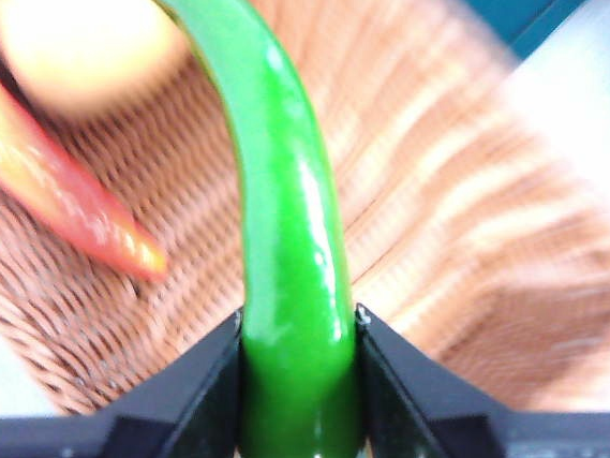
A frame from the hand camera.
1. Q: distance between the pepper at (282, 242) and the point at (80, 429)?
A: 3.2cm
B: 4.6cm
B
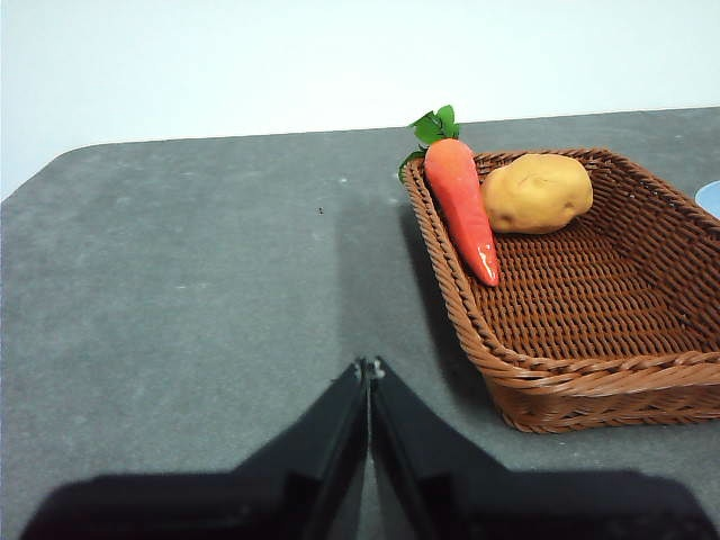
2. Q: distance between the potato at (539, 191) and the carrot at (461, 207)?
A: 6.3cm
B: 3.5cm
A
